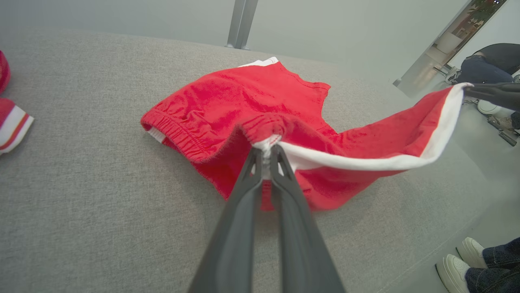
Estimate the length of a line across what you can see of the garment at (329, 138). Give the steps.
True size: about 28.4 cm
Edges: (144, 114), (441, 154)
Apparent size = sqrt((441 - 144)^2 + (154 - 114)^2) = 300 px
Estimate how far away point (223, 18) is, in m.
0.656
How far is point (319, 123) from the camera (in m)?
0.324
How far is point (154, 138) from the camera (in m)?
0.216
